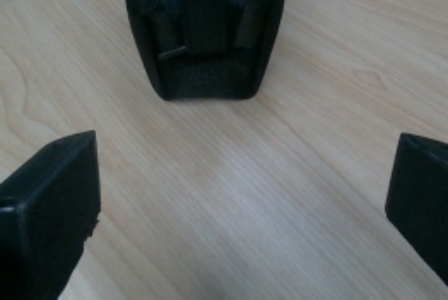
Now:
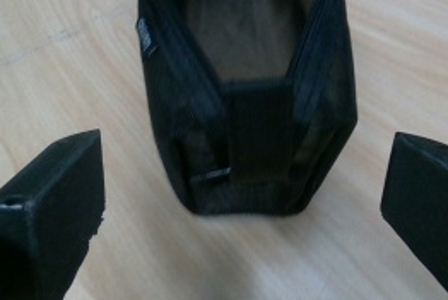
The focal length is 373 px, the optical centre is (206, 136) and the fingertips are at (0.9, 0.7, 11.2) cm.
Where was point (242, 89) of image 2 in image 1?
out of view
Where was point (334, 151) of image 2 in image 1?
[270, 33]
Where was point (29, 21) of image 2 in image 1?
out of view
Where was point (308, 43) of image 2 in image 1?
out of view
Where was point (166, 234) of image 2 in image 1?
[144, 113]
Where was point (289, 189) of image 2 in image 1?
[240, 74]
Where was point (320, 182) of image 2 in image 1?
[264, 69]
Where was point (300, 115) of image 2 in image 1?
out of view
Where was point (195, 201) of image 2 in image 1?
[166, 83]
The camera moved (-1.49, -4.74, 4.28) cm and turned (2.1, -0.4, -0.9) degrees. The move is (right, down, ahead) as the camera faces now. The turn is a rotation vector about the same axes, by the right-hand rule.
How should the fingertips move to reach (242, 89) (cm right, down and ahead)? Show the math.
Match in image 1: out of view, so can't triangulate
Depth by eye ≈ 9.8 cm
Right of the camera = (x - centre x) × depth / focal length = (242 - 206) × 9.8 / 373 = 0.9 cm
Down from the camera = (y - centre y) × depth / focal length = (89 - 136) × 9.8 / 373 = -1.2 cm
From the fingertips = (right, down, depth) - fingertips = (0.9, -1.2, 9.8) - (0.9, 0.7, 11.2) = (0.0, -1.9, -1.4) cm
Is that point where the fingertips would close? no
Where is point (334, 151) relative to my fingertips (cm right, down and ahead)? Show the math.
Match in image 1: (270, 33)
Lens distortion: small
Without the rotation = (270, 33) rotated by (-2.1, 0.4, 0.9) degrees = (274, 48)
Parallax in y = 48 - 151 = -103 px
Pixels from centre = 48 - 136 = -88 px
Depth = (focal length × move down - pixels from centre × move ahead) / parallax = (373 × (-4.74) - (-88) × 4.28) / (-103) = (-1768.02 - (-376.64)) / (-103) = -1391.38 / (-103) = 13.5 cm
Right of the camera = (x - centre x) × depth / focal length = (334 - 206) × 13.5 / 373 = 4.6 cm
Down from the camera = (y - centre y) × depth / focal length = (151 - 136) × 13.5 / 373 = 0.5 cm
From the fingertips = (right, down, depth) - fingertips = (4.6, 0.5, 13.5) - (0.9, 0.7, 11.2) = (3.7, -0.2, 2.3) cm
Is that point where the fingertips would close? no
